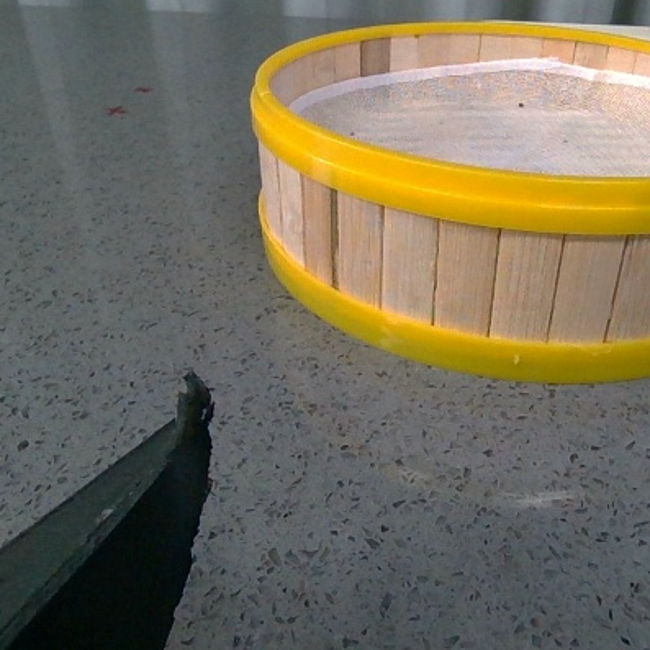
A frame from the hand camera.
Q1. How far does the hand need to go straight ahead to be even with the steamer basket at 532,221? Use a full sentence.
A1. To be level with the steamer basket at 532,221, the gripper must still advance 83 mm.

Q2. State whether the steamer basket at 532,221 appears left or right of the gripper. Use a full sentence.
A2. Relative to the end effector, the steamer basket at 532,221 falls on the right.

